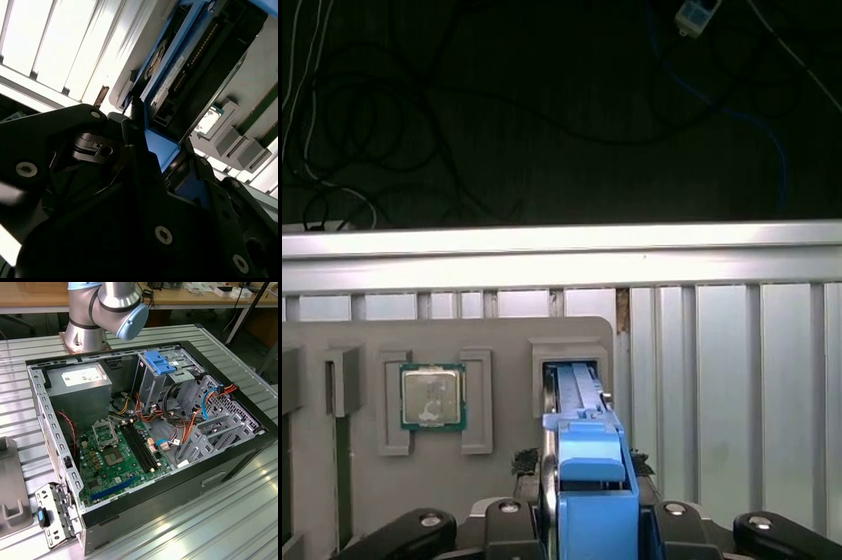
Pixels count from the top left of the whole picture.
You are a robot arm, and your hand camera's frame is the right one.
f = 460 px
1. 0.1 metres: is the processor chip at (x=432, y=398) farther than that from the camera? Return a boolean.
True
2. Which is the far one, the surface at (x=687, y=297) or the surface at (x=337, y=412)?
The surface at (x=687, y=297).
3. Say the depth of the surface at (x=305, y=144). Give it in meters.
Roughly 1.082 metres.
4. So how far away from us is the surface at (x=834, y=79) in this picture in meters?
Roughly 1.134 metres.
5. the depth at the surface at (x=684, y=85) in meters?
Roughly 1.113 metres.
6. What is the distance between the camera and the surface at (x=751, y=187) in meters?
Roughly 1.130 metres.
